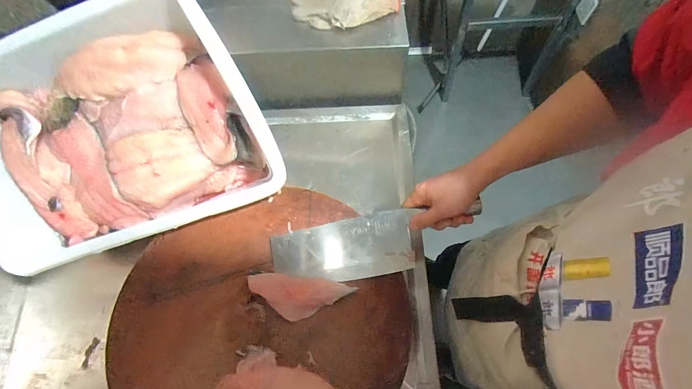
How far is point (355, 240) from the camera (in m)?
0.48
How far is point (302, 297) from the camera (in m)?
0.44
